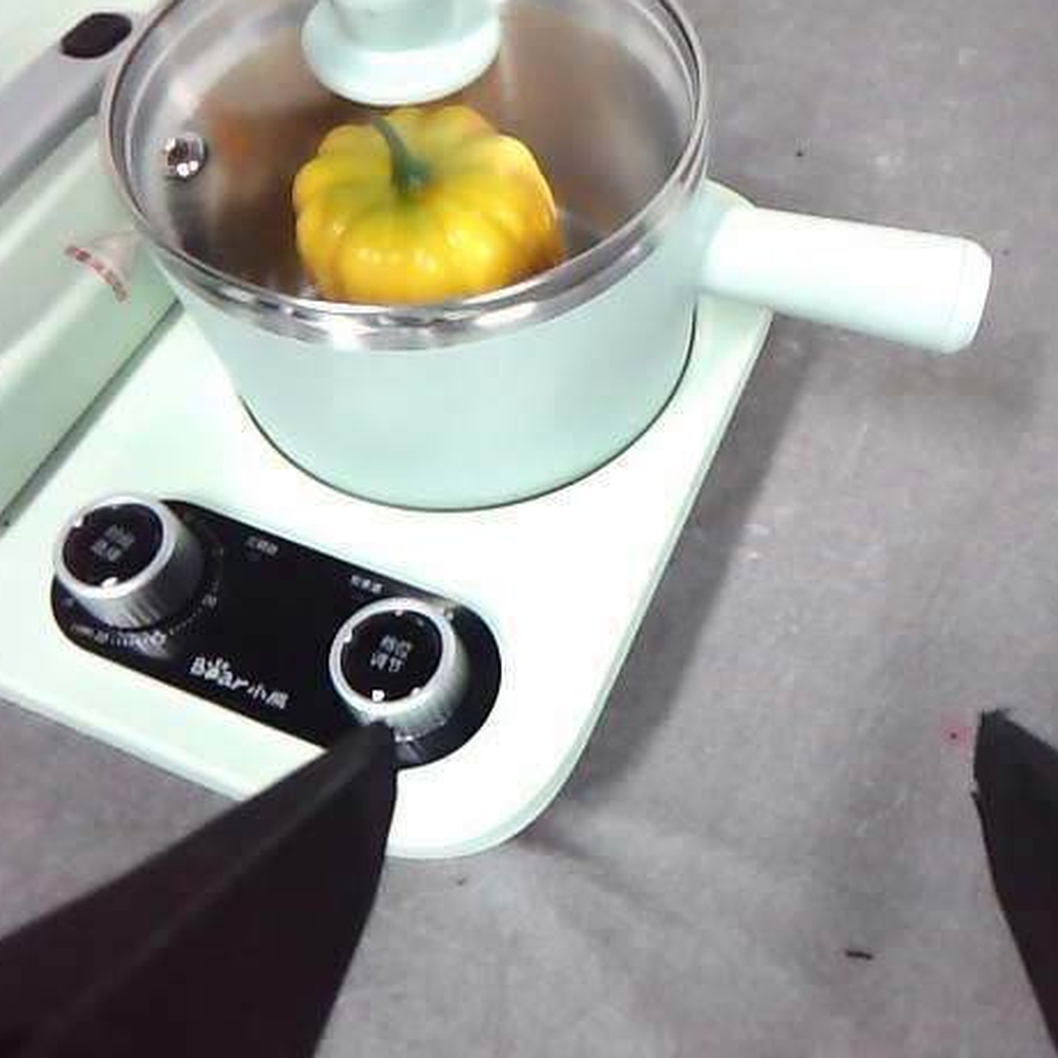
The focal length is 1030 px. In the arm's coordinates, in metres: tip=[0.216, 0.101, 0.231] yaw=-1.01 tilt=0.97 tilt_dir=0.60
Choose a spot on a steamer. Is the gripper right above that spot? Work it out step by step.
Steamer: at (484, 389)
Going straight down, the gripper lands at: (713, 1023)
Offset right in the picture ≈ -0.057 m
Offset up in the picture ≈ 0.129 m
Picture right, in the arm's axes = (cos(yaw), sin(yaw)) = (cos(-1.01), sin(-1.01)) = (0.532, -0.847)
Picture up, in the arm's axes = (-sin(yaw), cos(yaw)) = (0.847, 0.532)
Move = offset right * picture right + offset up * picture up = -0.057 * (0.532, -0.847) + 0.129 * (0.847, 0.532) = (0.079, 0.117) m
New position = tip + move = (0.216, 0.101) + (0.079, 0.117) = (0.295, 0.218) m
Length of the move = sqrt(0.079^2 + 0.117^2) = 0.141 m
Lined up (within 0.02 m)? 0.141 >= 0.02, so no
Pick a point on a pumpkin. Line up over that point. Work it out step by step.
Pumpkin: at (426, 203)
Going straight down, the gripper lands at: (713, 1023)
Offset right in the picture ≈ -0.084 m
Offset up in the picture ≈ 0.204 m
Picture right, in the arm's axes = (cos(yaw), sin(yaw)) = (cos(-1.01), sin(-1.01)) = (0.532, -0.847)
Picture up, in the arm's axes = (-sin(yaw), cos(yaw)) = (0.847, 0.532)
Move = offset right * picture right + offset up * picture up = -0.084 * (0.532, -0.847) + 0.204 * (0.847, 0.532) = (0.128, 0.180) m
New position = tip + move = (0.216, 0.101) + (0.128, 0.180) = (0.344, 0.281) m
Length of the move = sqrt(0.128^2 + 0.180^2) = 0.221 m
Lined up to begin with (within 0.02 m)? 0.221 >= 0.02, so no
